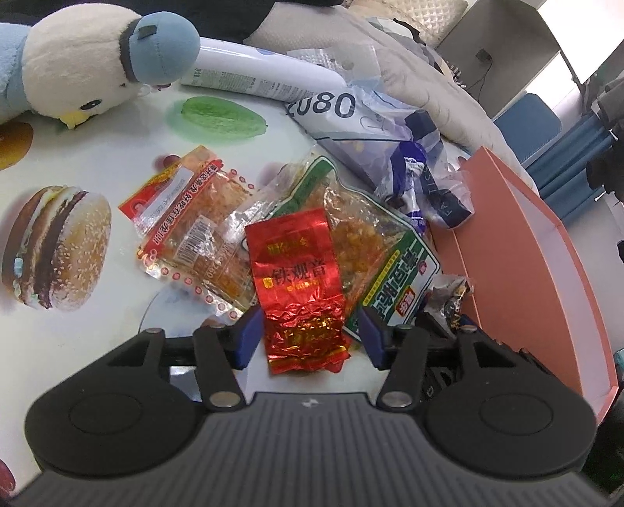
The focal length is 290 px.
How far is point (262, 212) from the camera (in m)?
0.200
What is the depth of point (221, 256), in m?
0.178
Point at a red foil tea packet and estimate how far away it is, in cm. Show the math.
Pixel: (295, 272)
Opposite edges: (285, 214), (313, 370)
Size in pixels = √((313 − 285)² + (370 − 214)²) = 158 px
Physical size ≈ 10.2 cm
Depth = focal length × physical size ÷ size in pixels = 290 × 10.2 ÷ 158 = 18.7 cm
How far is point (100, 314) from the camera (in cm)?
13.3
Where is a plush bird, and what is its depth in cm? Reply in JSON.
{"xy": [89, 76], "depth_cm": 13.7}
